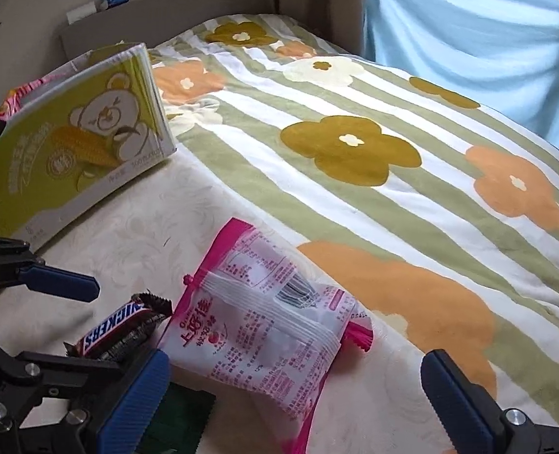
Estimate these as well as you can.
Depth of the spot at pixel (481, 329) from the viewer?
The spot at pixel (481, 329) sits about 26.7 cm away.
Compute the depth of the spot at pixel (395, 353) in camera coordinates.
About 14.7 cm.
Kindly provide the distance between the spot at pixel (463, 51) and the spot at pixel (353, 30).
approx 53.4 cm
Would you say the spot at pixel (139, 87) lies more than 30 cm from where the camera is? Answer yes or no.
No
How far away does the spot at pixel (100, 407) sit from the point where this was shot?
About 6.6 cm.
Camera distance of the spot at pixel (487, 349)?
It's 24.9 cm away.
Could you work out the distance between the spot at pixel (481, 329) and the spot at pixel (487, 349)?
Estimated: 2.6 cm.
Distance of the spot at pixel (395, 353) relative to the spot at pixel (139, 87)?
Approximately 27.4 cm.
